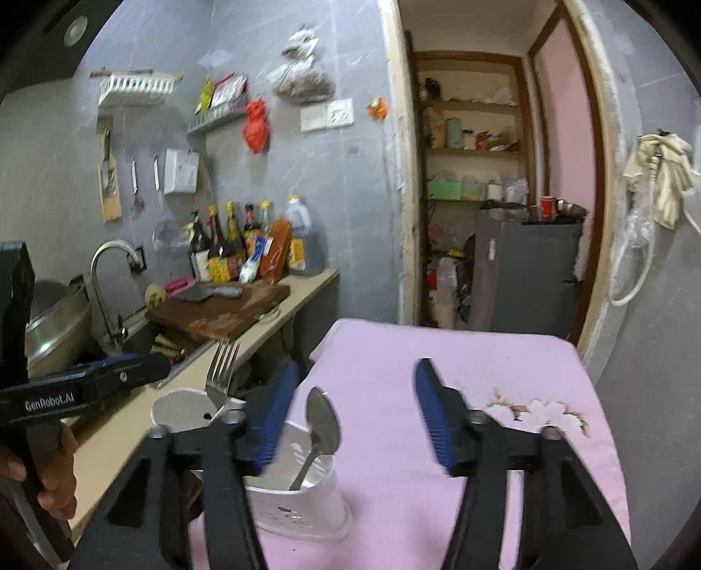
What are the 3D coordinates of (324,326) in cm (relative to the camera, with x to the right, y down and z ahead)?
(-10.3, 11.7, 100.2)

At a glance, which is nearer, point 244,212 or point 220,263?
point 220,263

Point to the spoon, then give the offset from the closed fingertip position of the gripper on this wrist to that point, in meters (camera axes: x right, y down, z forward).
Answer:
[321,428], offset (-0.020, 0.045, 0.021)

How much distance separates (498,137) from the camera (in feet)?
5.05

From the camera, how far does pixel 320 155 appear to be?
75.7 cm

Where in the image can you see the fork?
(221,373)

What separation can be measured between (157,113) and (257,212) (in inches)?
22.58

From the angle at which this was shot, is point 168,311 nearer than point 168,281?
Yes

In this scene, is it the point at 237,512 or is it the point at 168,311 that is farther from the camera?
the point at 168,311

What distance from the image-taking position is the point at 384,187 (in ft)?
2.46

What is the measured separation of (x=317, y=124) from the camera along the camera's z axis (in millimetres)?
708

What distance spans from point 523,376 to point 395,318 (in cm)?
56.9

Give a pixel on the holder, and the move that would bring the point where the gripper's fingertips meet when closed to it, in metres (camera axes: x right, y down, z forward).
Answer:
(302, 509), offset (-0.037, 0.115, 0.015)

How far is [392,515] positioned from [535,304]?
46.89 inches

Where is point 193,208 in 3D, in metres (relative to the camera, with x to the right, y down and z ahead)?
(-0.603, -0.332, 0.854)

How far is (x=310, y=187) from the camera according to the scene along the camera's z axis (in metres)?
0.81

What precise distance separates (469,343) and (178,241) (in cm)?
95.0

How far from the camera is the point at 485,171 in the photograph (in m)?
1.72

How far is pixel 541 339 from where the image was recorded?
0.42 m

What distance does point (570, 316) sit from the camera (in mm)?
1010
